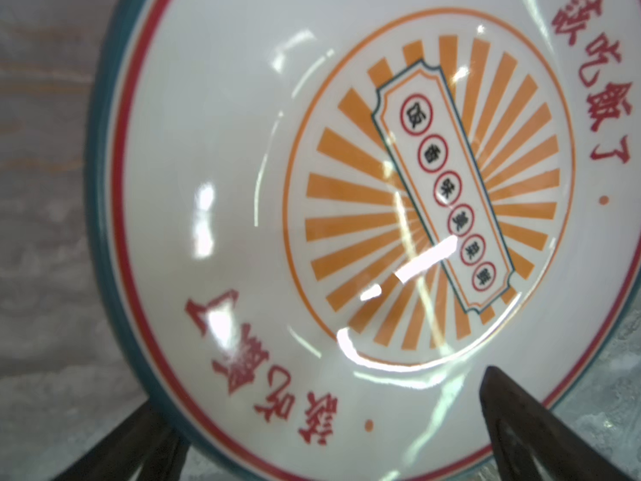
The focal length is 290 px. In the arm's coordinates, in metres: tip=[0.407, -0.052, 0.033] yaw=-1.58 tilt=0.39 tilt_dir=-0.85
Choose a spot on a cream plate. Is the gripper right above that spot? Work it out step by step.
Cream plate: at (384, 149)
Where the gripper would land: (328, 353)
Error right in the picture ≈ 0.019 m
Error up in the picture ≈ 0.070 m
Picture right, in the arm's axes = (cos(yaw), sin(yaw)) = (cos(-1.58), sin(-1.58)) = (-0.009, -1.000)
Picture up, in the arm's axes = (-sin(yaw), cos(yaw)) = (1.000, -0.009)
Move = error right × picture right + error up × picture up = 0.019 × (-0.009, -1.000) + 0.070 × (1.000, -0.009) = (0.070, -0.020) m
New position = tip + move = (0.407, -0.052) + (0.070, -0.020) = (0.477, -0.072) m
Distance to move = √(0.070² + (-0.020)²) = 0.073 m
Lined up (within 0.02 m)? 0.073 ≥ 0.02, so no
